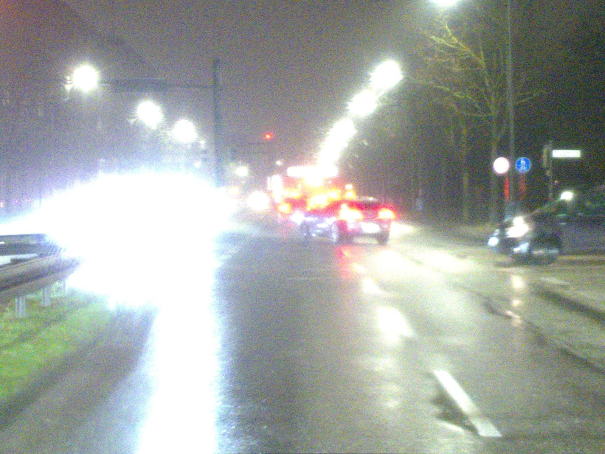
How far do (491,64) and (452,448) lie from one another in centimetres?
5121

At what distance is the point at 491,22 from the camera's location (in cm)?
5647

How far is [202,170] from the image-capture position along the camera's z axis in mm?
42279

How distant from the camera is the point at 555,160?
45829 mm

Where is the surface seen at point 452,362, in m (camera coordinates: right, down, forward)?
(1.44, 1.28, 12.35)

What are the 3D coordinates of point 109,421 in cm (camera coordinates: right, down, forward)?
(-134, 134, 903)

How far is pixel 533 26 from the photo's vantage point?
54342 millimetres

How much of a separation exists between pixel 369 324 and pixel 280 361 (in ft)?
12.3

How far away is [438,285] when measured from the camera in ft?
72.1

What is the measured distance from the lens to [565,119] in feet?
150

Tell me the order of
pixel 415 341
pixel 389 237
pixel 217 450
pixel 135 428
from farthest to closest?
pixel 389 237
pixel 415 341
pixel 135 428
pixel 217 450

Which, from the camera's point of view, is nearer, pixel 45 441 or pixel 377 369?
pixel 45 441

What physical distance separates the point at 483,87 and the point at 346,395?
4361cm

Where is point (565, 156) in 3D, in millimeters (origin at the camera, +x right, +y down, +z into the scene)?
(9302, -2465, 45699)

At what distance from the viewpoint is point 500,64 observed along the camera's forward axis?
2287 inches

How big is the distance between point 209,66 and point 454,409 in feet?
109

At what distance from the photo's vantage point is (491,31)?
57.8 m

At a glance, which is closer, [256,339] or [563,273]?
[256,339]

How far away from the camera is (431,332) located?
588 inches

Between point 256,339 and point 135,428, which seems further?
point 256,339

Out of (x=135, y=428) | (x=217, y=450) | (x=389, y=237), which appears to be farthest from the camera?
(x=389, y=237)

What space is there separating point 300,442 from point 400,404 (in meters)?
1.71

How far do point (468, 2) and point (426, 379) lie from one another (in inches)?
1831
